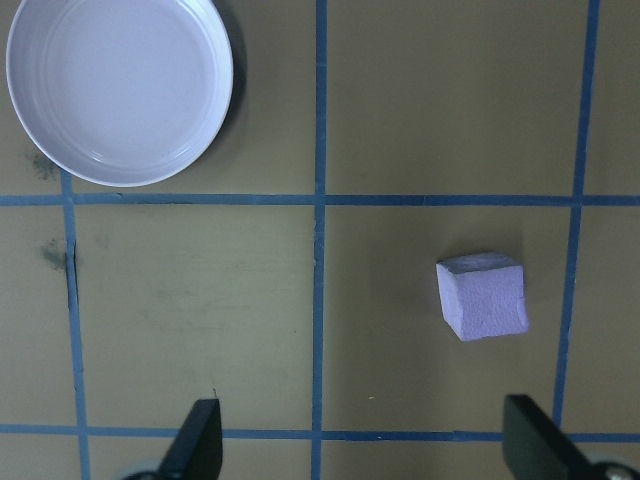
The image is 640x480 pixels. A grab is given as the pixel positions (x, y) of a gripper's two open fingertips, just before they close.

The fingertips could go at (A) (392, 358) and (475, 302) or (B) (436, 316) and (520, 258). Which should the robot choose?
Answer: B

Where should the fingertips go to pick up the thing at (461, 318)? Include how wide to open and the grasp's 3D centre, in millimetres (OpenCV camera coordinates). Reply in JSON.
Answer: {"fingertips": [[430, 294], [529, 293]], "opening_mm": 87, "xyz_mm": [136, 50, 409]}

